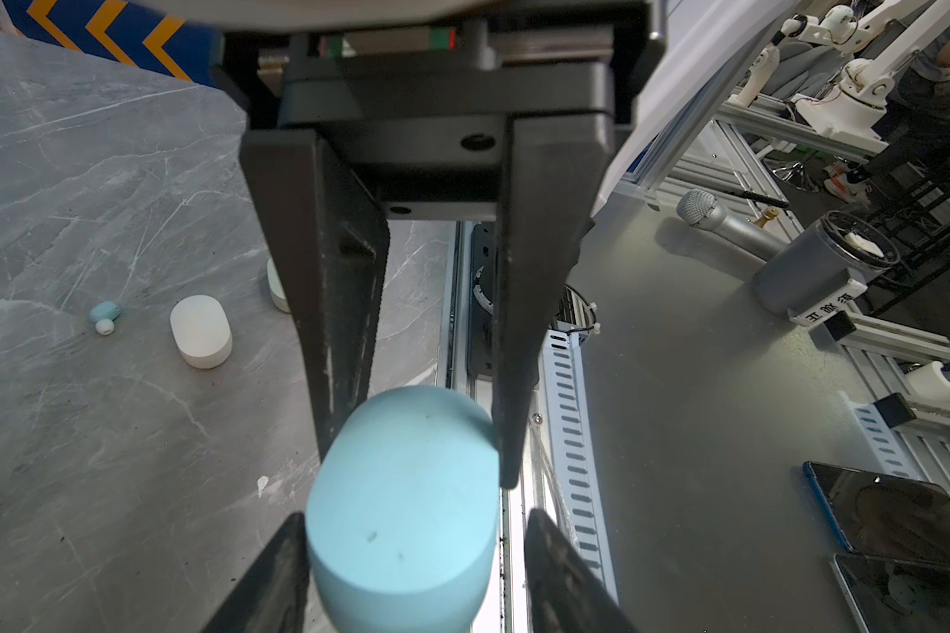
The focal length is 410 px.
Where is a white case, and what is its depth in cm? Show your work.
Pixel: (201, 331)
Edge pixels: (189, 296), (213, 368)
Size in pixels = √((213 - 189)² + (368 - 296)²) = 76 px
True size ≈ 6.2 cm
Distance = focal length × true size / size in pixels = 410 × 6.2 / 76 = 33.4 cm
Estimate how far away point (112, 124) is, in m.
0.49
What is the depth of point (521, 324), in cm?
8.9
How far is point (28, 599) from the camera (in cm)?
23.9
